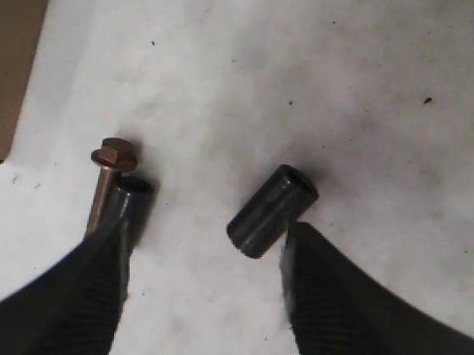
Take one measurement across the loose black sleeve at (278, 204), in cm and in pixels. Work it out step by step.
Actual size ≈ 3.7 cm
Edge pixels: (239, 249), (304, 175)
Size in the image = √((304 − 239)² + (249 − 175)²) = 98 px
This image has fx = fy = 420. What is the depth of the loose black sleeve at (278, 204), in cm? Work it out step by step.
Depth = focal length × actual size / size in the image = 420 × 3.7 / 98 = 15.9 cm
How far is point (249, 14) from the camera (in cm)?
16.0
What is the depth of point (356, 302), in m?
0.07
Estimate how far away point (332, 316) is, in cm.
8.6
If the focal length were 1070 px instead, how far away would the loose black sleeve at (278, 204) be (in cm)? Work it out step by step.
Depth = focal length × actual size / size in the image = 1070 × 3.7 / 98 = 40.4 cm
